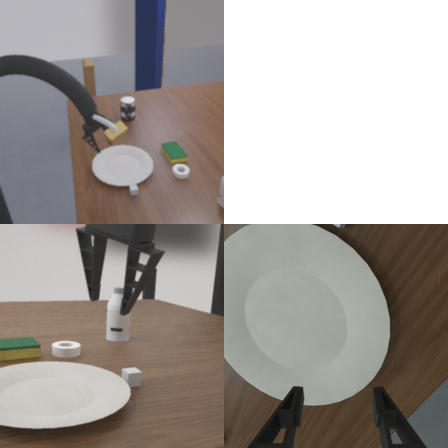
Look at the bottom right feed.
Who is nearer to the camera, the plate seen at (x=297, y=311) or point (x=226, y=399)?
plate seen at (x=297, y=311)
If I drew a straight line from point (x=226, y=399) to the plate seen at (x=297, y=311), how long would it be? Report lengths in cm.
22
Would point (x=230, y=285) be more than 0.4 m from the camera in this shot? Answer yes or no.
no
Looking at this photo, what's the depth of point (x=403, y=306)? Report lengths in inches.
10
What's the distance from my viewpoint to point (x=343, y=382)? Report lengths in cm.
31
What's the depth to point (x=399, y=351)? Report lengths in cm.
29
